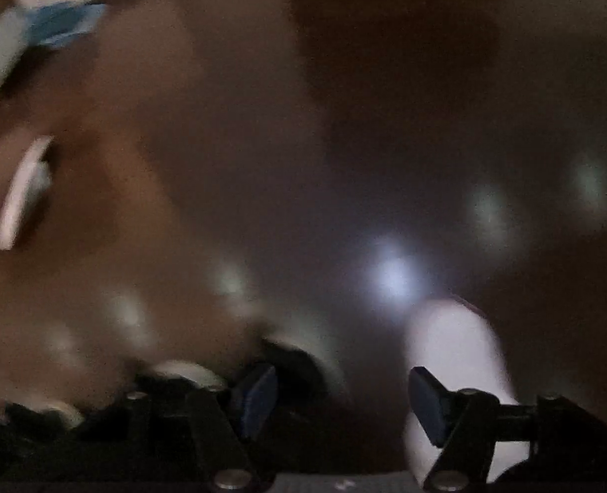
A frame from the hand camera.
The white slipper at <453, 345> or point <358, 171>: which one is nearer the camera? white slipper at <453, 345>
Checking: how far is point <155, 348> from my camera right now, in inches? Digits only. 17
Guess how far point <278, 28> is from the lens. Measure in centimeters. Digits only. 71
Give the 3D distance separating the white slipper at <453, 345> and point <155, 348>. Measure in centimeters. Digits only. 36
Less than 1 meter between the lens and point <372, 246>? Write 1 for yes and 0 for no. 1
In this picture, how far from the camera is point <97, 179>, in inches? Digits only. 24
